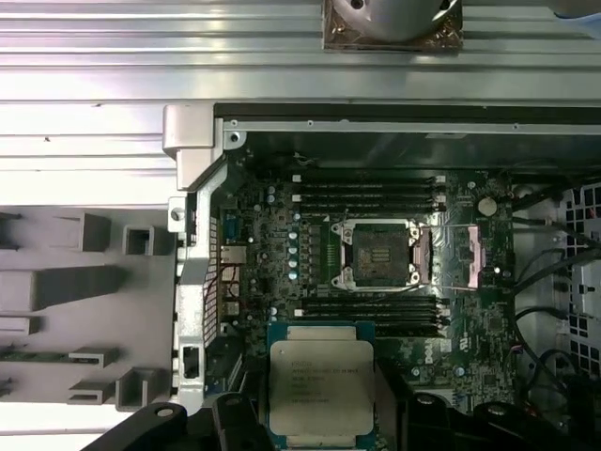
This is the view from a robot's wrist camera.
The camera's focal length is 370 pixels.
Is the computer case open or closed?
The computer case is open, with its insides exposed.
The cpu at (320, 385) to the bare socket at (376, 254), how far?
25.0 cm
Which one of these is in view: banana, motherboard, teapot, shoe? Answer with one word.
Motherboard
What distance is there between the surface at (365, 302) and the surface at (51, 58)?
44.5 cm
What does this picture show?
A gripper holds a processor chip near an open computer case with a green circuit board inside, on a ridged metallic surface.
